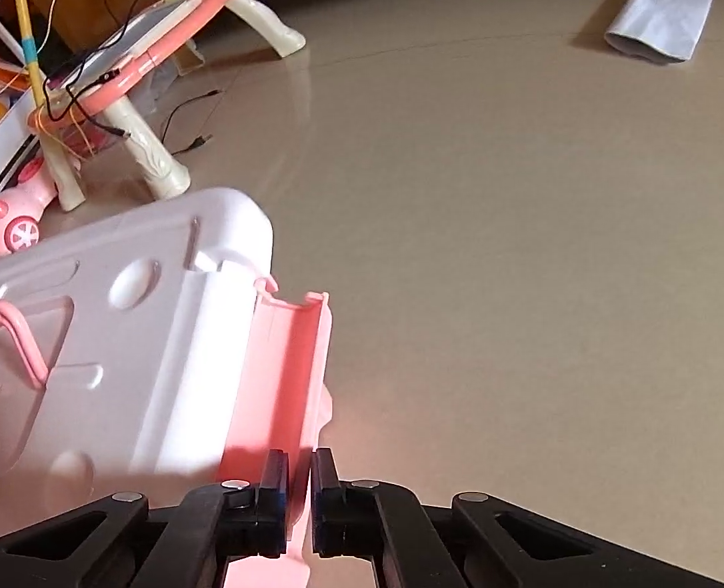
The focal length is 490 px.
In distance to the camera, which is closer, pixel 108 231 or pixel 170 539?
pixel 170 539

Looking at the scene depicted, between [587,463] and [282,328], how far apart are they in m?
0.187

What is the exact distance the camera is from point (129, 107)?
0.493 meters

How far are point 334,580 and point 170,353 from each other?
17.3cm

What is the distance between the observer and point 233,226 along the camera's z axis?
0.200m

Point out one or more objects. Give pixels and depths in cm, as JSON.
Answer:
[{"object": "pink latch", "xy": [280, 371], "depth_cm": 18.4}]

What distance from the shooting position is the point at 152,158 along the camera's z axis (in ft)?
1.696

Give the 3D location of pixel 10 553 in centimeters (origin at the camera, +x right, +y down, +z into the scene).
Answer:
(-5.3, 3.9, 5.5)

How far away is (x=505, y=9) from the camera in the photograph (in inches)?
23.04

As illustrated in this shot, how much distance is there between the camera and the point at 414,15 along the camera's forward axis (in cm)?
64.5

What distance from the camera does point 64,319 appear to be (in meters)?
0.207

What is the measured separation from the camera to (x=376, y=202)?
1.402ft

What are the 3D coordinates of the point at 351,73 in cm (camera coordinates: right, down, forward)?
(-0.7, -28.0, 58.9)

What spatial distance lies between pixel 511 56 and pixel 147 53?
41.2 cm

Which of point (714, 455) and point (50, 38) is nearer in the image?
point (714, 455)

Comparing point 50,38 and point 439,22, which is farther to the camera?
point 50,38

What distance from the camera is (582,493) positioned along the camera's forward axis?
24.1 cm

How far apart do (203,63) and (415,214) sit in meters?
0.620
